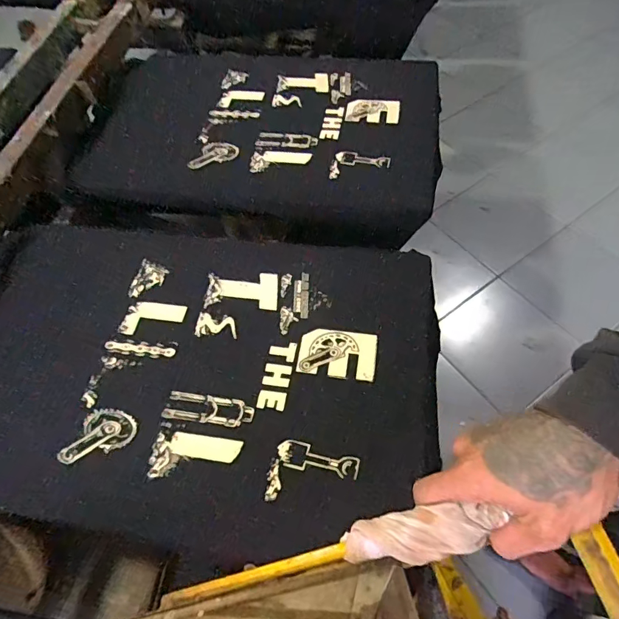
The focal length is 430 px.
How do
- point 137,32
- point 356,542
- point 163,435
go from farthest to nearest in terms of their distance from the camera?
point 137,32, point 163,435, point 356,542

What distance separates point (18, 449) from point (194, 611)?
0.364m

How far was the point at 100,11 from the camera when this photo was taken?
3.431 ft

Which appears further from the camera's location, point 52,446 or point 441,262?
point 441,262

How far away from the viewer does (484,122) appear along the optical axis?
65.21 inches

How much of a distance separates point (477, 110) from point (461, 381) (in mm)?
995

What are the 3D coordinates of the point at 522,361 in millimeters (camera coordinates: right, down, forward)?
(757, 185, 1544)

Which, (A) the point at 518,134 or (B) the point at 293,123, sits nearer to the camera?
(B) the point at 293,123

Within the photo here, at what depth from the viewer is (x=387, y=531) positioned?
31.7 cm

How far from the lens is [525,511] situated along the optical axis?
0.887ft

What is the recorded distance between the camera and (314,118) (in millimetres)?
765

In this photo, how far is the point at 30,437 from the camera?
59.0 centimetres

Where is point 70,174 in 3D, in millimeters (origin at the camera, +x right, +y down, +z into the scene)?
(-389, -220, 707)

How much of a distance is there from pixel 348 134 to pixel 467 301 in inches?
40.24

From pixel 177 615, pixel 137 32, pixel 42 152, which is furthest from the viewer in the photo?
pixel 137 32

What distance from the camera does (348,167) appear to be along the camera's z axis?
71.1 cm

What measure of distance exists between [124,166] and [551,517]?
2.436ft

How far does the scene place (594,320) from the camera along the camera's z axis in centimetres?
151.1

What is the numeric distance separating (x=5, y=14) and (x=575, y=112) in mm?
1832

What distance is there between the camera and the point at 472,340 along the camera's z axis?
5.166 feet

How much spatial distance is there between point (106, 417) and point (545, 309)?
1.507 metres

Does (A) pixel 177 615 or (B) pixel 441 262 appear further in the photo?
(B) pixel 441 262

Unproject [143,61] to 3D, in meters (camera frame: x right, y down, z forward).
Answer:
(-0.364, -0.543, 0.953)
